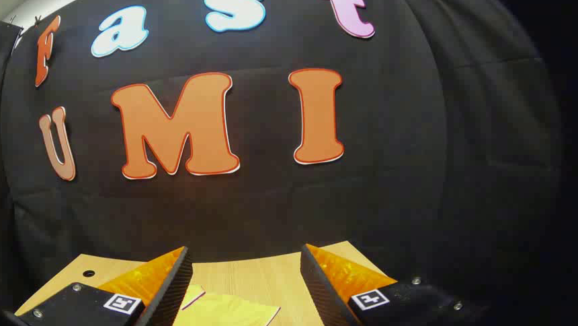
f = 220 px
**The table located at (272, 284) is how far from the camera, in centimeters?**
54.8 cm

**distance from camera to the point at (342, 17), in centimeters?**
55.2 cm

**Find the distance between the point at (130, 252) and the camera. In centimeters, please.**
56.3 cm

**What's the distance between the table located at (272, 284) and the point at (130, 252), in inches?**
20.7 in

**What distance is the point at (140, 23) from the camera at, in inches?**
16.2 in

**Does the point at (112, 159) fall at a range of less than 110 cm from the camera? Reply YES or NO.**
YES

